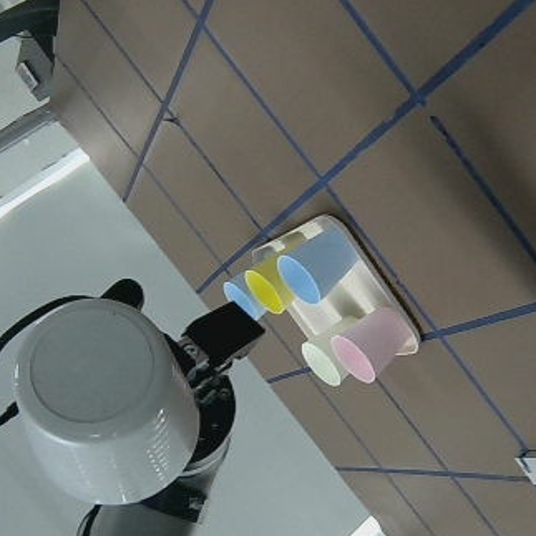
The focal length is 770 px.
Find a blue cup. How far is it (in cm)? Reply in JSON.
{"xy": [311, 269], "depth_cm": 94.6}
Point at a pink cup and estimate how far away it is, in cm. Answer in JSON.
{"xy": [372, 341], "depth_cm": 97.8}
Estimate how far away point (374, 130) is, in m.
0.810
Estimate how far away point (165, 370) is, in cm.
44.0
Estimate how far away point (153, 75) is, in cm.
112.6
